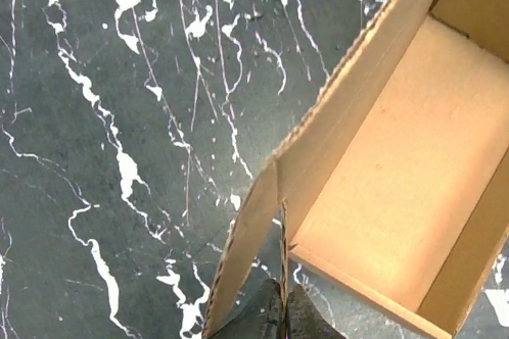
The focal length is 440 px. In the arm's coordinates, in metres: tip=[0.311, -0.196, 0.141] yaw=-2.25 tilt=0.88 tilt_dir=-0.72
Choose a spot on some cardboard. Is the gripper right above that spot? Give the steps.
Cardboard: at (402, 170)
Where the gripper would land: (278, 264)
Offset right in the picture ~ 0.075 m
Offset up in the picture ~ 0.058 m
Picture right, in the arm's axes = (cos(yaw), sin(yaw)) = (cos(-2.25), sin(-2.25)) = (-0.628, -0.778)
Picture up, in the arm's axes = (-sin(yaw), cos(yaw)) = (0.778, -0.628)
Move = offset right * picture right + offset up * picture up = 0.075 * (-0.628, -0.778) + 0.058 * (0.778, -0.628) = (-0.002, -0.095) m
Target = tip + move = (0.311, -0.196) + (-0.002, -0.095) = (0.309, -0.291) m
Length of the move = sqrt((-0.002)**2 + (-0.095)**2) = 0.095 m
Lined up (within 0.02 m)? 0.095 >= 0.02, so no
